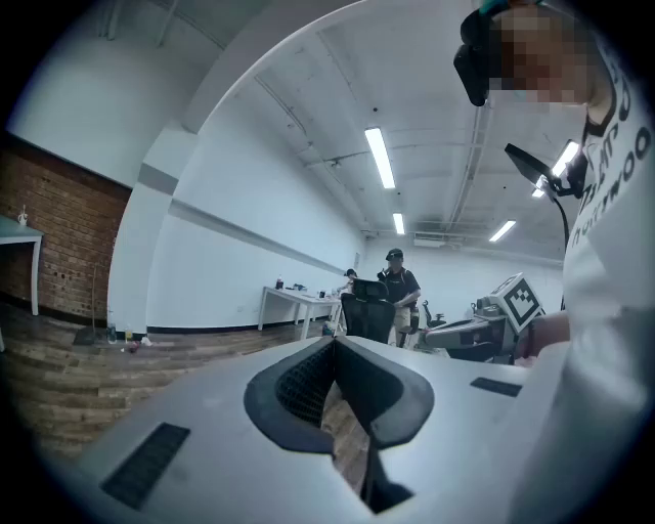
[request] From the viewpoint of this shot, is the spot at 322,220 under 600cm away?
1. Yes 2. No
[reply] 1
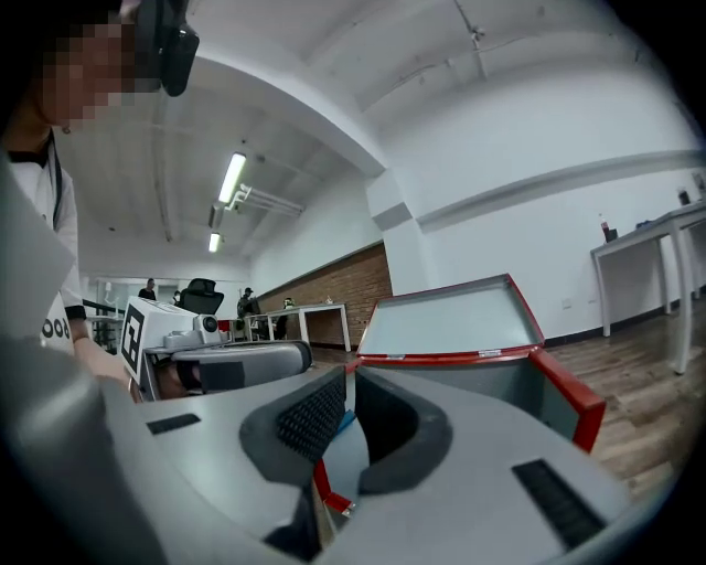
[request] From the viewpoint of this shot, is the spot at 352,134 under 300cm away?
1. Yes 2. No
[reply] 1
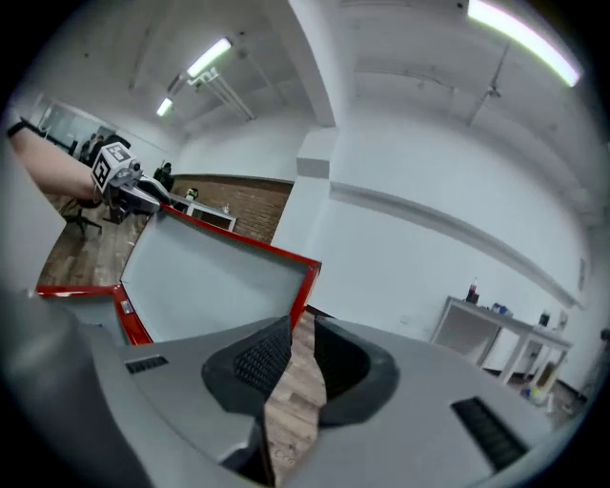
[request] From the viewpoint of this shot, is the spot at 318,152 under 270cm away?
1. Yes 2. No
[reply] 1
